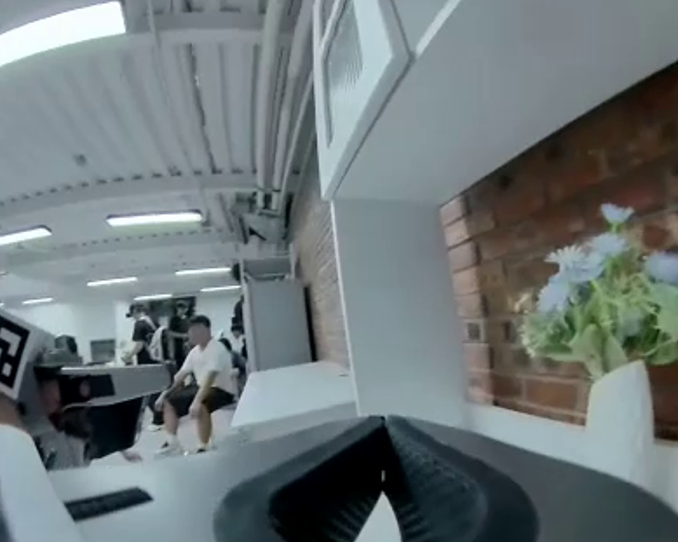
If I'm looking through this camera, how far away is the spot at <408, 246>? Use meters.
0.485 m
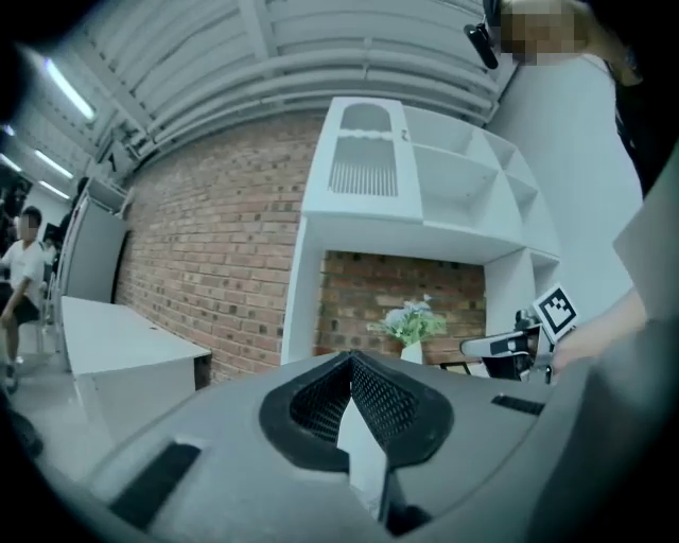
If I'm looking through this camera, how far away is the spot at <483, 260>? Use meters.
0.517 m
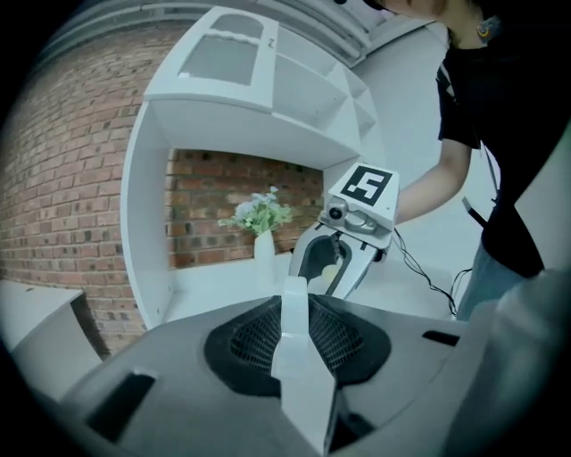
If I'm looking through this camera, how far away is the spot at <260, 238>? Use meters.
0.431 m
